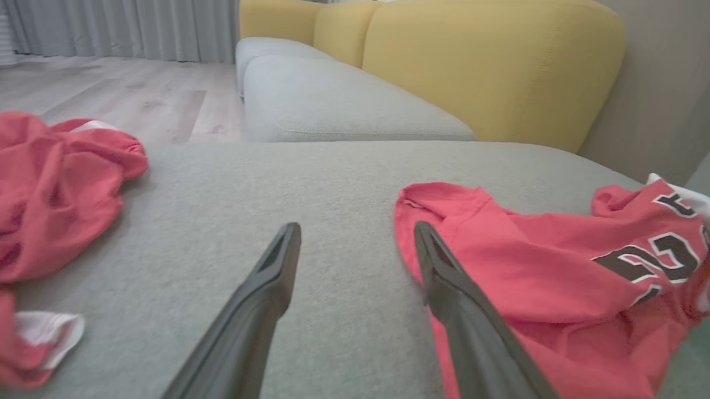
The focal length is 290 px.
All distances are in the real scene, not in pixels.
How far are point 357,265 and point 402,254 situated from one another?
0.038 metres

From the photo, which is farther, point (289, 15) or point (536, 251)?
point (289, 15)

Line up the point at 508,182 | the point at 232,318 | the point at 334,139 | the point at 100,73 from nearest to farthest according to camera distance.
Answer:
the point at 232,318, the point at 508,182, the point at 334,139, the point at 100,73

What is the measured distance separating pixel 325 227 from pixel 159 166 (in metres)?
0.197

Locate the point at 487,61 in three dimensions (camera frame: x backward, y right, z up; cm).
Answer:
(-79.9, 36.4, 37.8)

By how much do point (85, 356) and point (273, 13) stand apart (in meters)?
2.847

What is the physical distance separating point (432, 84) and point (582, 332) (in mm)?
986

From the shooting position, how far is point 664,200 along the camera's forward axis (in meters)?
0.220

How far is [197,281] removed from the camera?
181 mm

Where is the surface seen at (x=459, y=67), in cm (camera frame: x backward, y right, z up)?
(-89.5, 32.2, 40.4)

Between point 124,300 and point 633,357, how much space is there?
0.304 m

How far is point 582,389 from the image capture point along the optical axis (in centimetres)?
12.8

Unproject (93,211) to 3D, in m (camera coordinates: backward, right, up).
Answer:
(-0.195, -0.181, -0.008)

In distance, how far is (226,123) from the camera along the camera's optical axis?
1555mm

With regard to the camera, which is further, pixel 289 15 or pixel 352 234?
pixel 289 15

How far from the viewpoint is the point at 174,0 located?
281.5cm

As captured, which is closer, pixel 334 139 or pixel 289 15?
pixel 334 139

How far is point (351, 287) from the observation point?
0.193m

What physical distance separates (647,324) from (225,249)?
0.298 metres

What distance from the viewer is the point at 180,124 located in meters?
1.472

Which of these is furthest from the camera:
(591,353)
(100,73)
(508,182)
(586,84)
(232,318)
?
(100,73)

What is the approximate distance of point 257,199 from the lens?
264 millimetres

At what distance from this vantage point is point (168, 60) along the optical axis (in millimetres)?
3002
